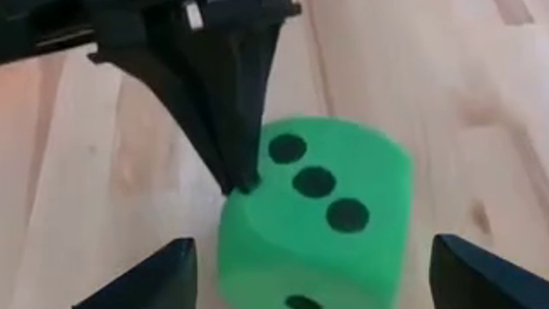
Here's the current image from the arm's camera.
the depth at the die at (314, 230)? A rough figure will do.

About 0.22 meters

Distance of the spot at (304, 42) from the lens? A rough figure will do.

About 0.42 meters

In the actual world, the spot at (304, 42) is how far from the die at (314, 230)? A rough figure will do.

About 0.22 meters

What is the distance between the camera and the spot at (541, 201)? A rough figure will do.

About 0.32 meters

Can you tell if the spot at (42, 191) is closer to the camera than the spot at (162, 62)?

Nope

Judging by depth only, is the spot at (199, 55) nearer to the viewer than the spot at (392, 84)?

Yep

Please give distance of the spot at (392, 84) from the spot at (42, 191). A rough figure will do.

About 0.24 meters

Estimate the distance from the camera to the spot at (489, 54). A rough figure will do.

About 0.40 meters

